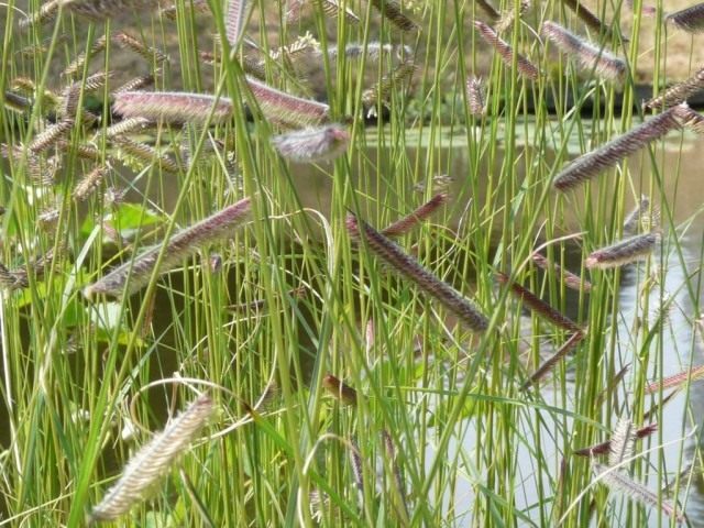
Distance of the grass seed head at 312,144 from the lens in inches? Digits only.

13.7

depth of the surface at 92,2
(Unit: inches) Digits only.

13.5

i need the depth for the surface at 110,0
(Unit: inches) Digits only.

13.6

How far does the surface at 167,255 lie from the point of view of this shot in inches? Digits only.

15.3

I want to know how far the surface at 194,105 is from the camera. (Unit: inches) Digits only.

15.4

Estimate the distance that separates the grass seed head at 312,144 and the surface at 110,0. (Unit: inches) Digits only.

2.0

